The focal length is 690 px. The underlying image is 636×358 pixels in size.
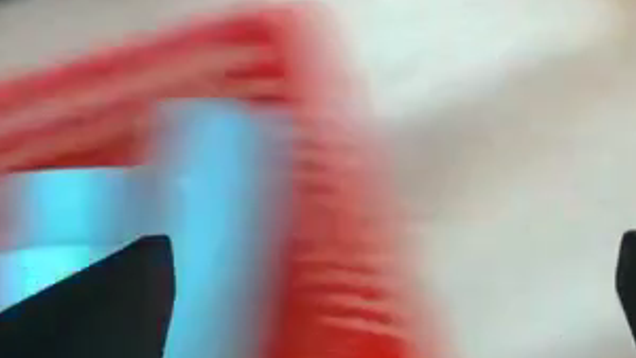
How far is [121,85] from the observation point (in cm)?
18.7

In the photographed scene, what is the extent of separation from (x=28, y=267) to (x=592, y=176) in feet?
0.60

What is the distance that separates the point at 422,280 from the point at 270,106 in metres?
0.08

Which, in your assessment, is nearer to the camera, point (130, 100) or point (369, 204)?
point (130, 100)

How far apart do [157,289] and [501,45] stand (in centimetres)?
17.6

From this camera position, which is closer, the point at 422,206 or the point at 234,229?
the point at 234,229

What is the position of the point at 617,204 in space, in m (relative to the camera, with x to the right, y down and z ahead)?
(0.105, 0.009, 0.237)

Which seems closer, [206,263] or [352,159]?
[206,263]

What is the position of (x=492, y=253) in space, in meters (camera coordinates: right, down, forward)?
(0.059, 0.025, 0.231)

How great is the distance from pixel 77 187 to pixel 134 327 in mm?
119

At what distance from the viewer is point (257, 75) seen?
0.640ft

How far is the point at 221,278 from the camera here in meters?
0.19

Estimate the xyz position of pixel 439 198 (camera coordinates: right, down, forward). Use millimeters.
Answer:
(41, 6, 231)

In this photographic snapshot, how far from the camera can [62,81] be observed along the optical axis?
17.4 cm

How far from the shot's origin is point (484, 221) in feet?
0.76

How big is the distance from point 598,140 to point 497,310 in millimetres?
70

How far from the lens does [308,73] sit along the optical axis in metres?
0.20

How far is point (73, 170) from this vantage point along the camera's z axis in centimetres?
20.0

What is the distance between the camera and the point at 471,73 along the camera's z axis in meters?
0.24

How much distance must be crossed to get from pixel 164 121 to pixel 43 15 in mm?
60

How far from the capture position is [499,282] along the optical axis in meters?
0.23
